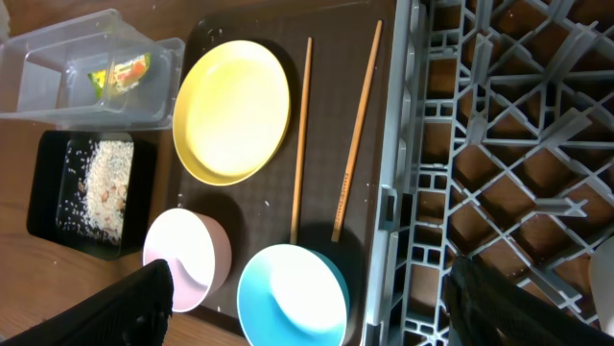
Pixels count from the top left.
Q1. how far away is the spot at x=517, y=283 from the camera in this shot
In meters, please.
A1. 0.253

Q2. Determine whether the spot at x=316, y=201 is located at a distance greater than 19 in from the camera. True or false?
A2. false

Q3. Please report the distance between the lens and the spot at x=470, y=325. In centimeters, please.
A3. 8.3

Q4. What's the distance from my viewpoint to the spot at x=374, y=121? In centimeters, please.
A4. 32.1

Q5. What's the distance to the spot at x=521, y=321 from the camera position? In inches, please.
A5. 2.5

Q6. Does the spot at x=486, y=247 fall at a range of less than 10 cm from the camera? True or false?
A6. false

